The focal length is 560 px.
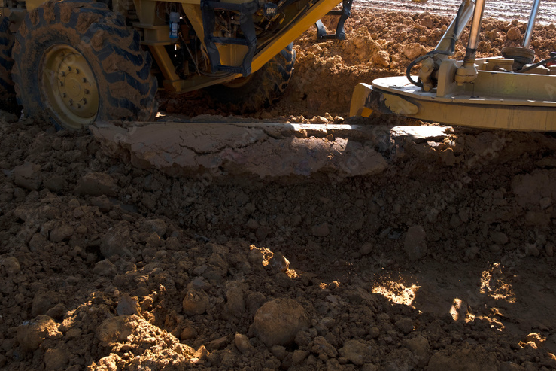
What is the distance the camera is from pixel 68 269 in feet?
10.8

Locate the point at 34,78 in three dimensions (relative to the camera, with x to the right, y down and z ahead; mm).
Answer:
(-2217, -974, 5103)

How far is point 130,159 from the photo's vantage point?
13.8 ft

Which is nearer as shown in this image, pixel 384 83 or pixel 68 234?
pixel 68 234

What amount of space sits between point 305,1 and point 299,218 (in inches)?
73.4

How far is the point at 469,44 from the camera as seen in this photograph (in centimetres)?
386

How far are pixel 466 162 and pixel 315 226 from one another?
120 cm

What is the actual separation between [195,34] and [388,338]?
3545mm

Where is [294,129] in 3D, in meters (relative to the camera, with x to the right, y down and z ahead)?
(0.12, -0.41, 4.07)

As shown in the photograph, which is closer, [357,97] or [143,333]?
[143,333]

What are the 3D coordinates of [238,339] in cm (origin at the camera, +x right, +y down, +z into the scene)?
(-19, 73, 270)

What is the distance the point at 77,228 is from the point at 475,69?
287cm

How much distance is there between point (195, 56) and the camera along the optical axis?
17.5 feet

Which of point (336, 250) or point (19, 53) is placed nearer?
point (336, 250)

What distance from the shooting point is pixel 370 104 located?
4.34 meters

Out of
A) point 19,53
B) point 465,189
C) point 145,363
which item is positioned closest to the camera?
point 145,363

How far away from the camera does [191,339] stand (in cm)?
279

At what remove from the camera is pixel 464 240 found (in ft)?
12.9

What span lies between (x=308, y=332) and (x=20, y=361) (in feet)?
4.46

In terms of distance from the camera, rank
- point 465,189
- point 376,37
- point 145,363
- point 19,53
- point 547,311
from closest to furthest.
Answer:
point 145,363 < point 547,311 < point 465,189 < point 19,53 < point 376,37

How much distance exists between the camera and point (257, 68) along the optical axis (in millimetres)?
5196

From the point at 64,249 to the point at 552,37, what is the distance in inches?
289

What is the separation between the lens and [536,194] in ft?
13.1
